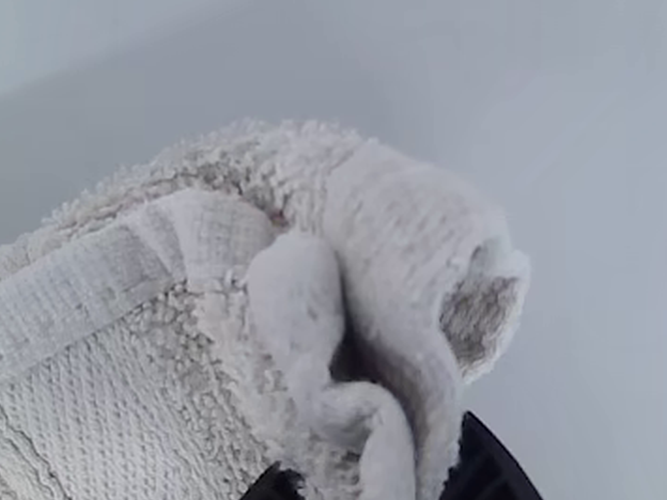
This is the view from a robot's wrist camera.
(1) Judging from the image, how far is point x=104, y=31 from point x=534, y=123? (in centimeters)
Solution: 6.3 centimetres
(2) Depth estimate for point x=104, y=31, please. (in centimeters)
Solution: 14.4 centimetres
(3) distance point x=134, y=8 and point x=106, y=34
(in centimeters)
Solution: 0.6 centimetres
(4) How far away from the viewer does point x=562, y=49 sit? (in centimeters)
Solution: 14.3 centimetres
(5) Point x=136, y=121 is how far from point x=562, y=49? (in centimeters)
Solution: 6.1 centimetres
